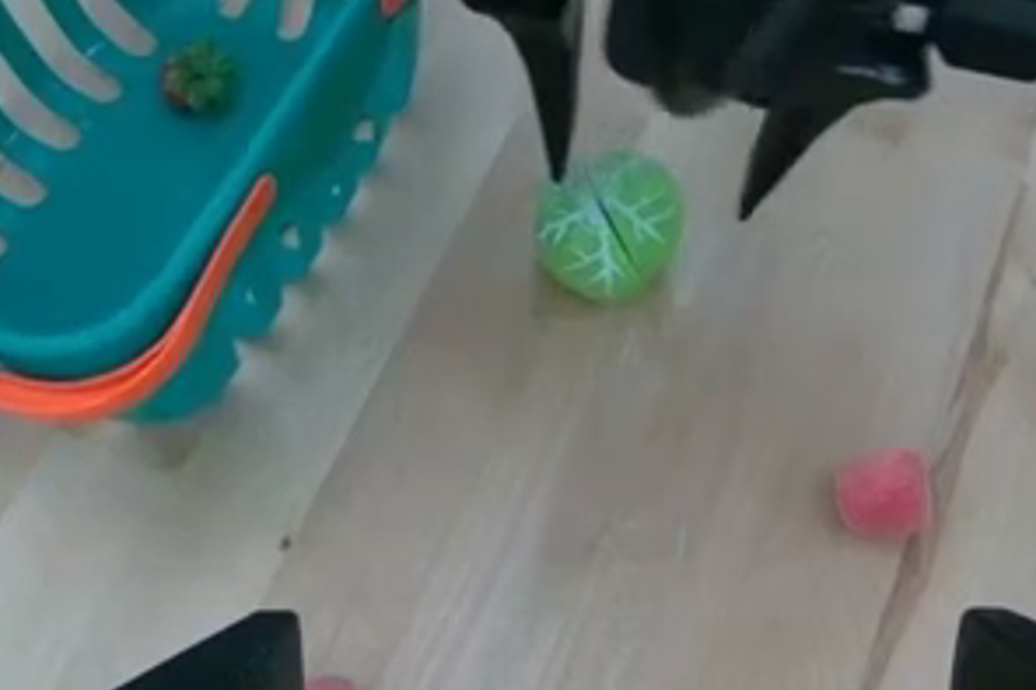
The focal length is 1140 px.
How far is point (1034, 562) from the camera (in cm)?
37.2
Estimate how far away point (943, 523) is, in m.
0.377
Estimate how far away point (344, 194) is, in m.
0.396
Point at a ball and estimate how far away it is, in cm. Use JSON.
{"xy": [617, 225], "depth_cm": 37.5}
